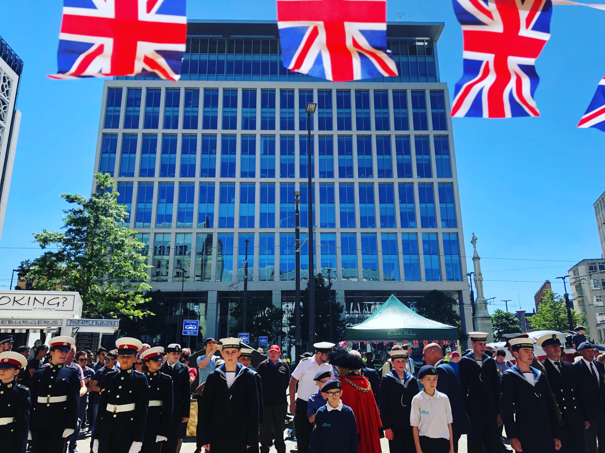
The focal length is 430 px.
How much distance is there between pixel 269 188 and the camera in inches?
2149

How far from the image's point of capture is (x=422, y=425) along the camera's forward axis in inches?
227

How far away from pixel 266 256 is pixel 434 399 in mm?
47550

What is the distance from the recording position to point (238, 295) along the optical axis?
53125 millimetres

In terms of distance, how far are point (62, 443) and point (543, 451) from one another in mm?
6898

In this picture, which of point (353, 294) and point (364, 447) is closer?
point (364, 447)

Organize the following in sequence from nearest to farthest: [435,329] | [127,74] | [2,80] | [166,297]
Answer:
[127,74] < [435,329] < [2,80] < [166,297]

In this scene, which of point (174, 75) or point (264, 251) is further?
point (264, 251)

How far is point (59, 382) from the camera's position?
680cm

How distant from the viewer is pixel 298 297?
2094cm

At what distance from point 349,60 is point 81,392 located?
23.6 ft

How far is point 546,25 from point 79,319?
1914 centimetres

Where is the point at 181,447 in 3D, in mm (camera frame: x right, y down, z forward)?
(-2516, 4591, 8969)

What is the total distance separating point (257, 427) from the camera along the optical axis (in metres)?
5.79

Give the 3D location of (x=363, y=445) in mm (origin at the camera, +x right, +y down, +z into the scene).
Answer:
(764, 2731, 5387)

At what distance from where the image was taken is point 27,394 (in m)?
6.07

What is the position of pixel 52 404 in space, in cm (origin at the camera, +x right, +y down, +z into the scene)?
(-385, 275, 666)

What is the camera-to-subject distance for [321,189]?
55.0 meters

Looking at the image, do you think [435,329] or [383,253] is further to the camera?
[383,253]

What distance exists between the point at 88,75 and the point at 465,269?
53.5 metres

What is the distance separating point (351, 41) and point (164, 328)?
4711cm

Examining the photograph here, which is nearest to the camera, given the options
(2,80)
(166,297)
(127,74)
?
(127,74)

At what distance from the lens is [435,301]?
49.0m
